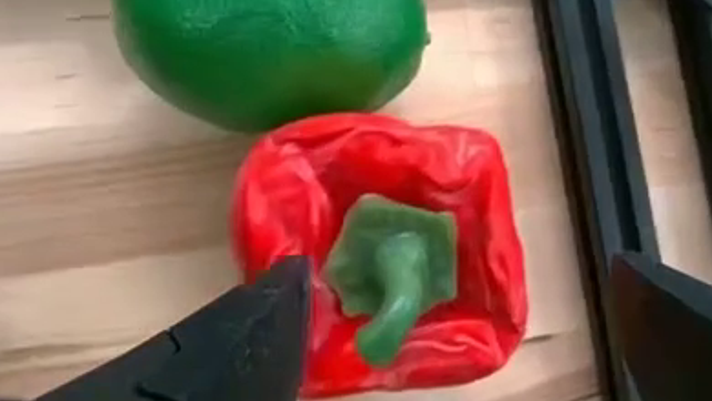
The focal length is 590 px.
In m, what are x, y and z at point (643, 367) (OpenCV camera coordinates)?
(0.045, 0.026, 0.090)

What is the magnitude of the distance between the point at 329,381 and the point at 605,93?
0.140 meters

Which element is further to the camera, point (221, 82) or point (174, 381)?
point (221, 82)

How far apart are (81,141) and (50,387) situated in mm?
76

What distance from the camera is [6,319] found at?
19.0 cm

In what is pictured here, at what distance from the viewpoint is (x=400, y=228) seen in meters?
0.129

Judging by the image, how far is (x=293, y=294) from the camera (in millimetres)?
93

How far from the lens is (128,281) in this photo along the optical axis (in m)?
0.194

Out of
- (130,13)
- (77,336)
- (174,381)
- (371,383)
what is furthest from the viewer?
(77,336)

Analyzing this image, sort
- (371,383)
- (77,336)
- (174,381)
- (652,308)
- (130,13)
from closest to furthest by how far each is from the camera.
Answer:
(174,381) → (652,308) → (371,383) → (130,13) → (77,336)

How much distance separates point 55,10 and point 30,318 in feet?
0.325

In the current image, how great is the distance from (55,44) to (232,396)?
169 mm

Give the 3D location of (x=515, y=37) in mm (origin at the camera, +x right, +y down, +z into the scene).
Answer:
(60, -61, 213)

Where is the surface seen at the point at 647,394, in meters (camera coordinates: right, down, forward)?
(0.046, 0.031, 0.089)

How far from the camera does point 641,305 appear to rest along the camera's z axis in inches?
3.51

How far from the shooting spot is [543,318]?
20.2 cm

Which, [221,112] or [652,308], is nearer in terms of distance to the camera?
[652,308]

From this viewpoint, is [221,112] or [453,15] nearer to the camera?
[221,112]

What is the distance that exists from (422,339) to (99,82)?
13.9 cm

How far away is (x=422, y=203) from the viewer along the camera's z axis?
5.23 inches

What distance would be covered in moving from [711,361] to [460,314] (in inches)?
2.57

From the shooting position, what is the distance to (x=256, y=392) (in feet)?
0.260

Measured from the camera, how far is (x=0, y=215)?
193 millimetres
